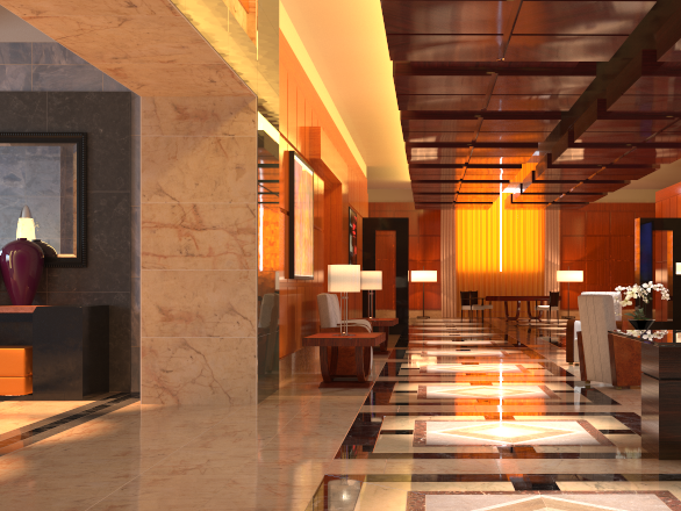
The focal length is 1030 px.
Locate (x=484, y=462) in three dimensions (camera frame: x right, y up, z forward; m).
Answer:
(0.85, -1.24, 6.07)

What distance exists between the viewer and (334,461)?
6193 mm

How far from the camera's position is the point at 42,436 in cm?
743

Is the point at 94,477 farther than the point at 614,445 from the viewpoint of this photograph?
No

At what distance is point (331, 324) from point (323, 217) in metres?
4.01

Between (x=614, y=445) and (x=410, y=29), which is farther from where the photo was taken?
(x=410, y=29)

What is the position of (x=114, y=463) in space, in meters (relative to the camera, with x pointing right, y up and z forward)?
(-1.33, -1.24, 6.23)

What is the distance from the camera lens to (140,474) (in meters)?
5.87

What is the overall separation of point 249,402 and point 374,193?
24701 mm

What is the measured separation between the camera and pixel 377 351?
15.7m

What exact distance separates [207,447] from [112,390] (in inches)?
152

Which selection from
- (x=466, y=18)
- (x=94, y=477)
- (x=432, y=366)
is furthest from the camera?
(x=432, y=366)

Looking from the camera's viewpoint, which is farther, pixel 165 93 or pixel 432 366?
pixel 432 366

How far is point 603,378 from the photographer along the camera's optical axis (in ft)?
33.9

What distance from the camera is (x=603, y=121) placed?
45.1 ft

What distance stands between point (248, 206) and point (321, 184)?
19.8 feet

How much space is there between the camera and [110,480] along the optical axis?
225 inches

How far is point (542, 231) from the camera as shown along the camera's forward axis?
33007 millimetres

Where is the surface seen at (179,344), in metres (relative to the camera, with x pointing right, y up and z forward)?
(-1.42, -0.79, 9.31)

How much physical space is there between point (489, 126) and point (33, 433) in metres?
8.55

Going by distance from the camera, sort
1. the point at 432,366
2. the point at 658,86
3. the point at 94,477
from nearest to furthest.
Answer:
the point at 94,477
the point at 658,86
the point at 432,366

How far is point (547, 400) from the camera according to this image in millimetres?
9323

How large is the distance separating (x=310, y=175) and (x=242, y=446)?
23.0ft
